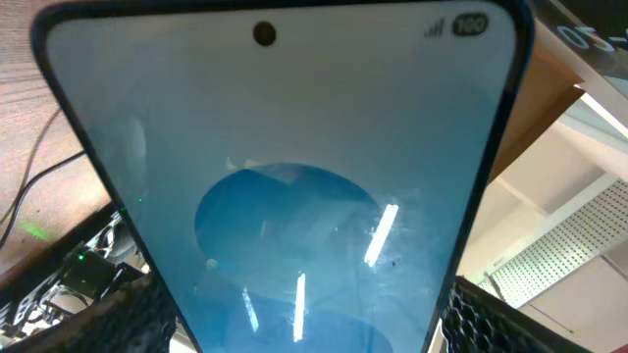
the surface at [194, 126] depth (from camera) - 6.4 centimeters
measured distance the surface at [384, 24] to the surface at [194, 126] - 4.0 centimeters
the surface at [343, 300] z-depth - 9.1 centimeters
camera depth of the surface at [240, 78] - 5.9 centimeters
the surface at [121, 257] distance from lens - 62.6 centimeters
